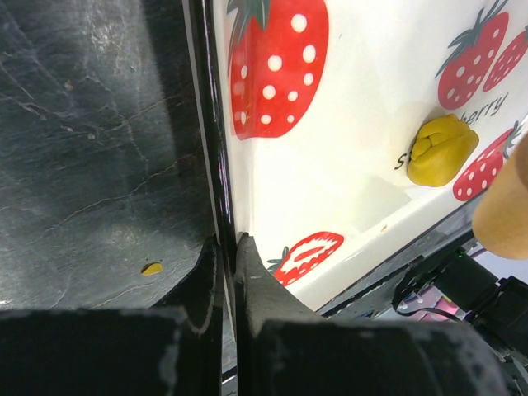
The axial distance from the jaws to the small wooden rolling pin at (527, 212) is 1.1 cm.
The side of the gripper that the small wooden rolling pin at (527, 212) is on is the right.
